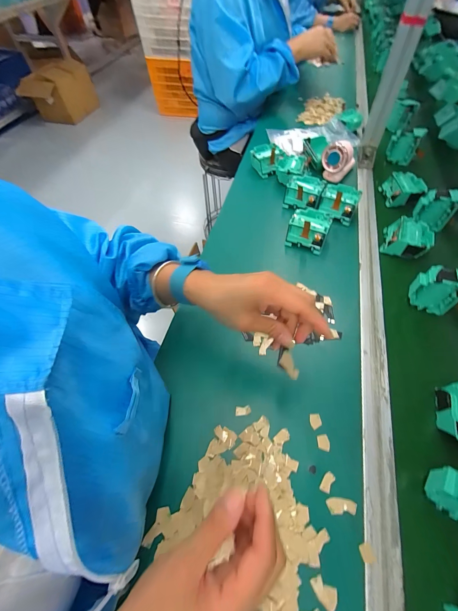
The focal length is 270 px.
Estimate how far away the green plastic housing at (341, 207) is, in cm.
56.3
